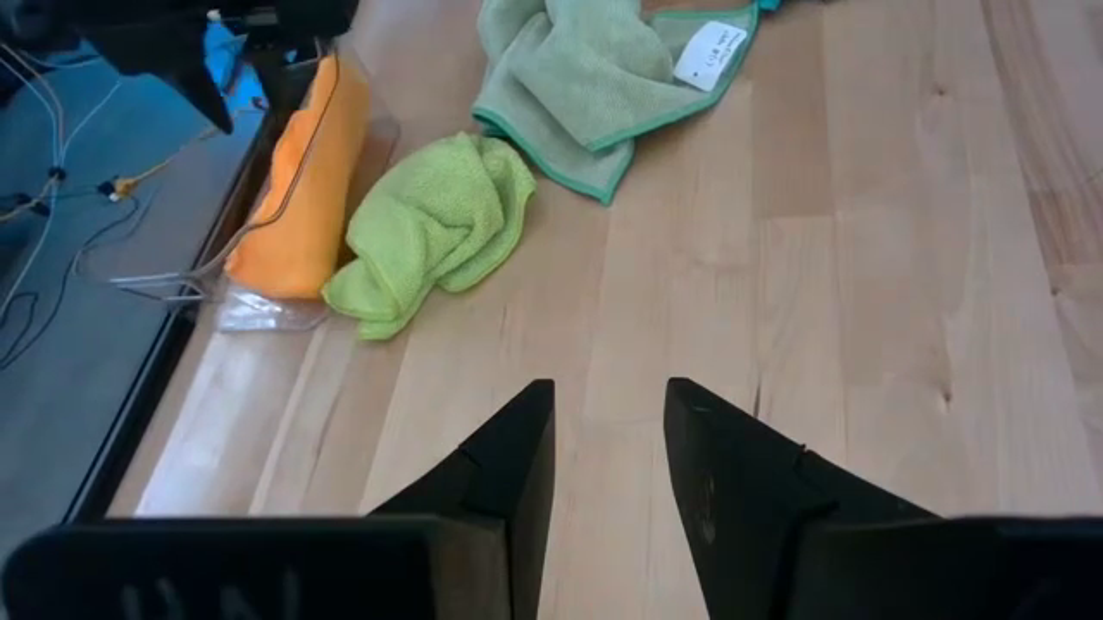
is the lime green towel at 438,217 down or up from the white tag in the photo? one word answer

down

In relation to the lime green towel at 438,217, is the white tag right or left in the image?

right

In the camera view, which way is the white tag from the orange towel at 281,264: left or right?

right

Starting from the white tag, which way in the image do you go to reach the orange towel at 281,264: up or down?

down

